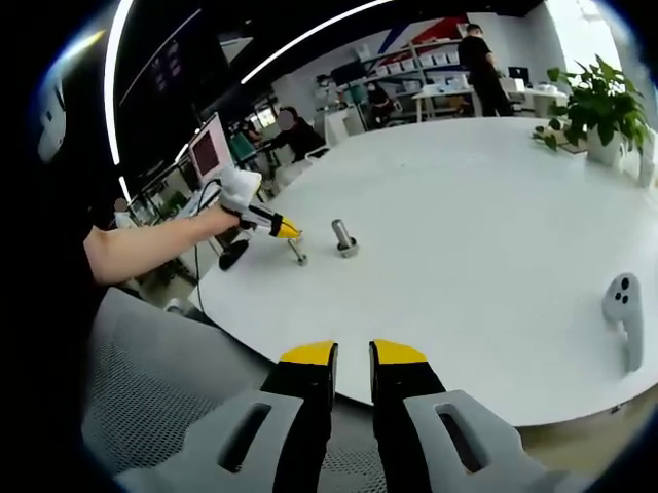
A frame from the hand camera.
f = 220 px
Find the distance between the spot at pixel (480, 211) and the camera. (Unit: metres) 0.336 m
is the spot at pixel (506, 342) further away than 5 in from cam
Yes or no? yes
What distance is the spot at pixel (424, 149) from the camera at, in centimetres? 65.2 cm
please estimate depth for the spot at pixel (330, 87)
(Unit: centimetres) 405.8 cm
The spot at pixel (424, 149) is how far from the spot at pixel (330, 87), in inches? 189.1 in
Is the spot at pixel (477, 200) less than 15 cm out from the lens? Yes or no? no
